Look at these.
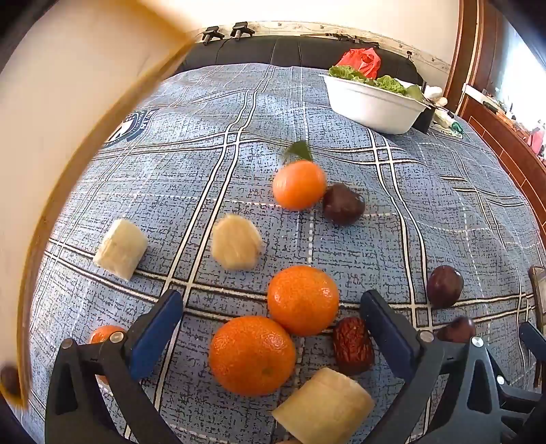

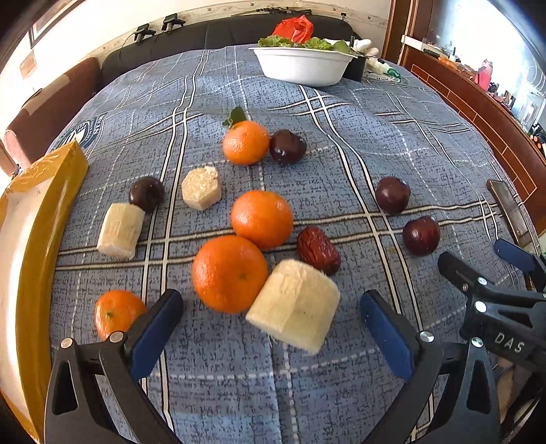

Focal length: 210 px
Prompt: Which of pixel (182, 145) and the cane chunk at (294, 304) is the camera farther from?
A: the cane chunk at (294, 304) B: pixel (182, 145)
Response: B

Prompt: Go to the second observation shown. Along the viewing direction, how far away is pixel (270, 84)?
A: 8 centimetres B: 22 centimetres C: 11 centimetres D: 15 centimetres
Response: B

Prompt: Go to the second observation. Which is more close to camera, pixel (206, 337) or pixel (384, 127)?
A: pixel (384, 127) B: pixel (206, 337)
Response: B

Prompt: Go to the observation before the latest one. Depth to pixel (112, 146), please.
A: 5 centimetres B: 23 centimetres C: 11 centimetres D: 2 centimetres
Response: B

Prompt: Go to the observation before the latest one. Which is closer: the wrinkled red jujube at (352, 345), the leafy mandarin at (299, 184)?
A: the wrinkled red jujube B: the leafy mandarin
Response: A

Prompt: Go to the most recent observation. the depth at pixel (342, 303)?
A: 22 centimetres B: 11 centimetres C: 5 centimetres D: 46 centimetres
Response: B

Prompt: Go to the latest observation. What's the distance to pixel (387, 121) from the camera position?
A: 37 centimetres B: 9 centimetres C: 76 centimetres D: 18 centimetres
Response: D

